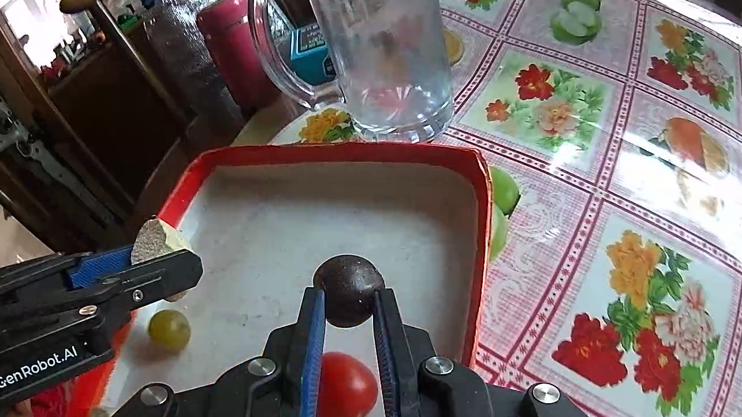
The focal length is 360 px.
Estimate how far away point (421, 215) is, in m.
0.20
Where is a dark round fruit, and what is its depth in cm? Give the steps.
Location: (347, 279)
Edge pixels: (338, 255), (363, 322)
Size in the image = sqrt((363 - 338)**2 + (322 - 255)**2) = 72 px
Actual size ~ 2.7 cm
Distance = focal length * actual size / size in the image = 360 * 2.7 / 72 = 13.5 cm
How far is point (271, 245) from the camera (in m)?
0.22
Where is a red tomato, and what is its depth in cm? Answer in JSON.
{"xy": [347, 391], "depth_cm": 12.8}
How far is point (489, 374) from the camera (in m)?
0.14
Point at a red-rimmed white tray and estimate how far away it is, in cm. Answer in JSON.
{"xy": [264, 214], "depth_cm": 23.5}
